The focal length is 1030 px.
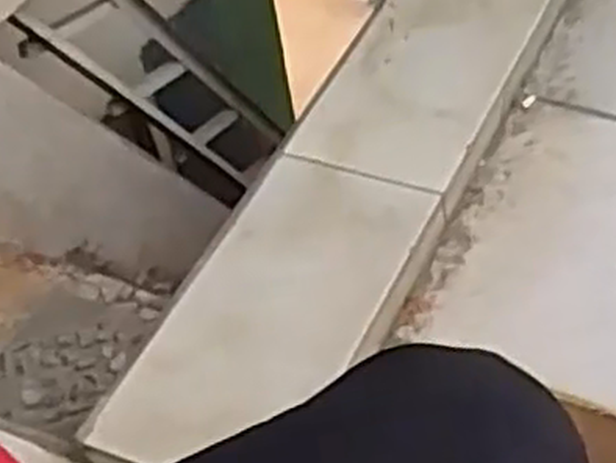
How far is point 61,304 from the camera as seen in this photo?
4.632 ft

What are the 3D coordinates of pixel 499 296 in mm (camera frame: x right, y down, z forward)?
(207, 70, 1093)

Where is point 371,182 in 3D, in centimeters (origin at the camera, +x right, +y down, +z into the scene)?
(7.2, -5.5, 115.4)

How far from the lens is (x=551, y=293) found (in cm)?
108.1

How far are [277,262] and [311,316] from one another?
0.241ft

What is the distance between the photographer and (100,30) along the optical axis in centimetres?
226.8

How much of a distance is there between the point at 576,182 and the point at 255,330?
0.41 m

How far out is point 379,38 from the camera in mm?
1312

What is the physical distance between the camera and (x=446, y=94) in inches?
46.74

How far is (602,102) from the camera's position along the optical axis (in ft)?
4.21

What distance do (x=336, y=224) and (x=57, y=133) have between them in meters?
1.05

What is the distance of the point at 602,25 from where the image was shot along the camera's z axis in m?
1.37

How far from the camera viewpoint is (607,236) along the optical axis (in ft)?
3.64

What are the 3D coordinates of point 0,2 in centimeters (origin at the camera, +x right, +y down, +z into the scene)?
(-54.6, -41.0, 195.0)

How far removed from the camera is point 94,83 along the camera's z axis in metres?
2.24
